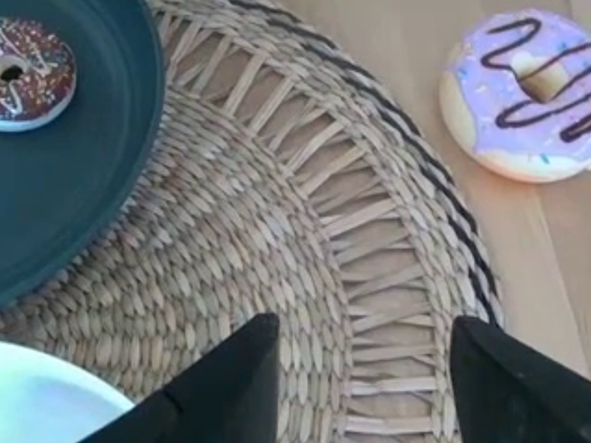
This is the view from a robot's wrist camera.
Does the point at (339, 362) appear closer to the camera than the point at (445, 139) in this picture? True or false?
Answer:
True
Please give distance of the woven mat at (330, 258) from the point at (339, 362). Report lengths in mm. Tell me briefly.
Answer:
approx 43 millimeters
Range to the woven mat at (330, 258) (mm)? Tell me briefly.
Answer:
248 millimeters, roughly.
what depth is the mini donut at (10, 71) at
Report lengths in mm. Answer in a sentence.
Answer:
The mini donut at (10, 71) sits about 242 millimeters away.
